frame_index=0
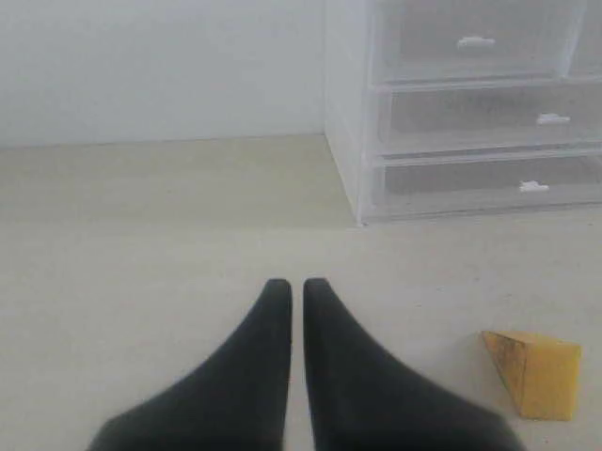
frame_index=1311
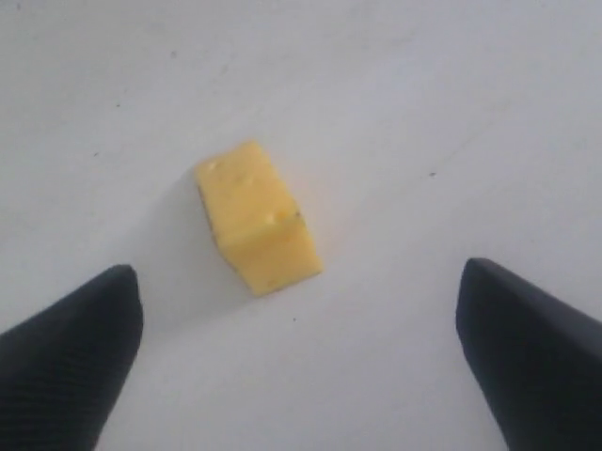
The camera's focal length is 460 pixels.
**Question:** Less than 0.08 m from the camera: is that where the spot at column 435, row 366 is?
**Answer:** no

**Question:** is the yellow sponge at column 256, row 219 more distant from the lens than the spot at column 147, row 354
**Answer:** no

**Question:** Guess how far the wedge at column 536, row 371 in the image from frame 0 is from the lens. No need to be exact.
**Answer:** approx. 0.29 m

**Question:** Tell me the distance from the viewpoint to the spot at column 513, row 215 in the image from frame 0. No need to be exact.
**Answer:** approx. 0.50 m

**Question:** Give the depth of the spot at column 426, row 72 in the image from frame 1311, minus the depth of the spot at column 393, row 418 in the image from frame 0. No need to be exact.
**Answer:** 0.18 m

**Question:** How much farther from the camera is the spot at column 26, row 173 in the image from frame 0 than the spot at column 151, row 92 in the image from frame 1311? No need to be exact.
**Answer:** 0.36 m

